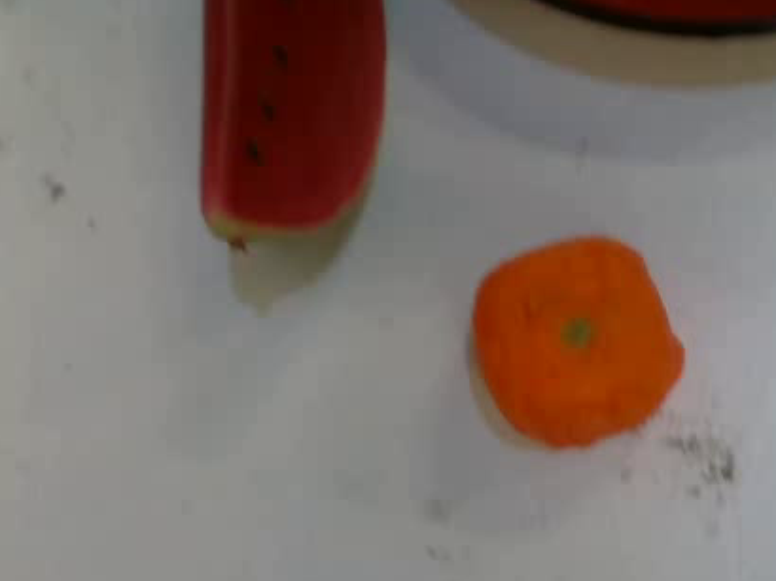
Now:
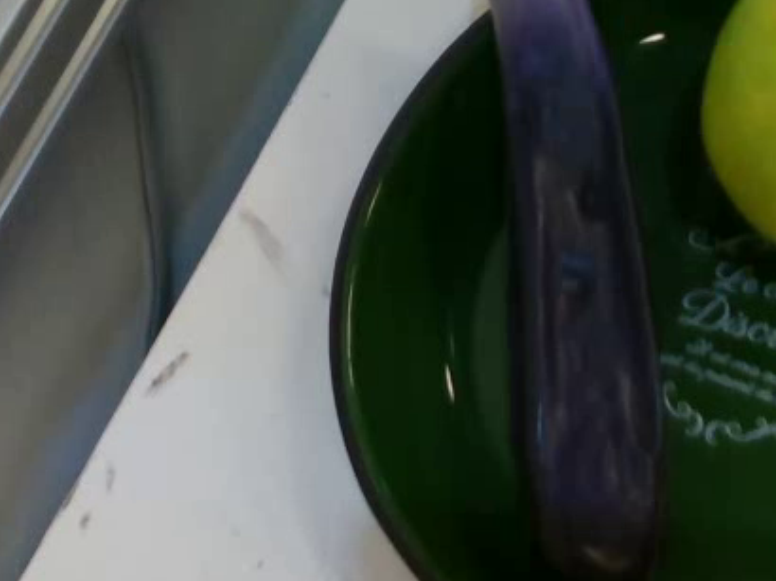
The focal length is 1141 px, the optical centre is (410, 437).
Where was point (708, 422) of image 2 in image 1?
out of view
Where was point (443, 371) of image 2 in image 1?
out of view
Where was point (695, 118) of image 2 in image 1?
out of view
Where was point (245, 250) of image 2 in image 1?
out of view
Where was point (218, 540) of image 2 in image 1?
out of view
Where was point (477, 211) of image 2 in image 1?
out of view
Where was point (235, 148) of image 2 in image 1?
out of view
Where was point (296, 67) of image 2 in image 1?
out of view
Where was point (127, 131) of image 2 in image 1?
out of view
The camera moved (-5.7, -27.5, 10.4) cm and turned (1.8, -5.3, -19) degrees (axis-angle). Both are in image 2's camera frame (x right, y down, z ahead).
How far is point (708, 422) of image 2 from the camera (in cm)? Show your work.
Same point in image 1: out of view, so can't triangulate
Depth by eye ≈ 32.8 cm
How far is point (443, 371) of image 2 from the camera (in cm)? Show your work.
Same point in image 1: out of view, so can't triangulate
Depth by eye ≈ 34.7 cm
